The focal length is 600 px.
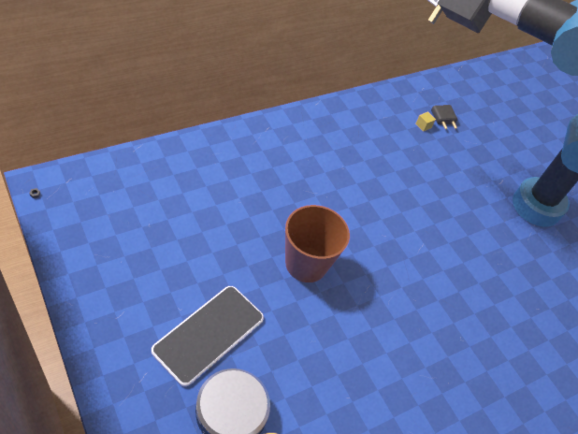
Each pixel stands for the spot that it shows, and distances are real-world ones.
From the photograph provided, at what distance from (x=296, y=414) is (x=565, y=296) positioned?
45.2cm

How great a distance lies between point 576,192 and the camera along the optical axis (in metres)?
1.04

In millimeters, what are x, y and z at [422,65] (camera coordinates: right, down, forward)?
(390, -445, 1778)

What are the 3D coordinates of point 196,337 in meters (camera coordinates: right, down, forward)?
(-0.116, 0.152, 0.761)

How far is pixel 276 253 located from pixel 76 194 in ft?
0.99

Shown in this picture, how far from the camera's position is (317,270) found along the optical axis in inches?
31.80

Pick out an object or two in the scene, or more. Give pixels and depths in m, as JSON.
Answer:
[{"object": "phone", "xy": [207, 336], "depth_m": 0.764}, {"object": "cube", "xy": [426, 122], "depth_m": 1.052}, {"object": "cup", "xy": [313, 239], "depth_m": 0.864}]

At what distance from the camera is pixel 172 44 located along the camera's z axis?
1288 millimetres

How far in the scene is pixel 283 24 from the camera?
4.579ft

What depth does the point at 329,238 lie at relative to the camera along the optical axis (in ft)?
2.78

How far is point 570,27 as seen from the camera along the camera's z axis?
2.151ft

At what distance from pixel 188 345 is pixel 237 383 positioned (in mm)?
86

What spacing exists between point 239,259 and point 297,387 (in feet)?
0.65

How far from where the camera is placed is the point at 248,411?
0.69m

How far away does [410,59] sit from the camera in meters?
1.73
